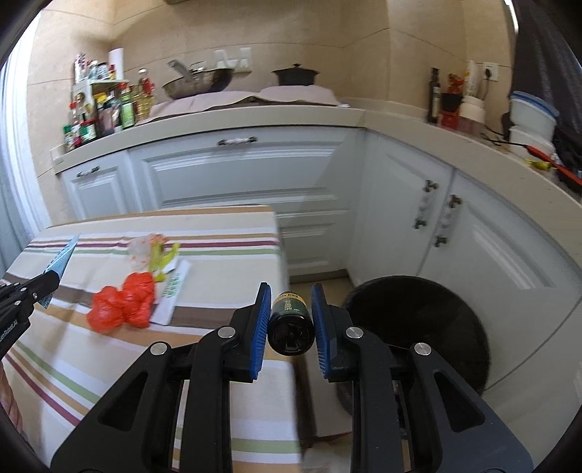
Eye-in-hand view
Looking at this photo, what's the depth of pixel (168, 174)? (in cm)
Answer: 65.0 centimetres or so.
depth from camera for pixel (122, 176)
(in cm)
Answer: 60.3 centimetres or so.
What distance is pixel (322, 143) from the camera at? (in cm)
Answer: Roughly 67.8 centimetres.
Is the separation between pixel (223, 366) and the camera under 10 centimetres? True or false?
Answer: true
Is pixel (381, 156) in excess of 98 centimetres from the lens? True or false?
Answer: false
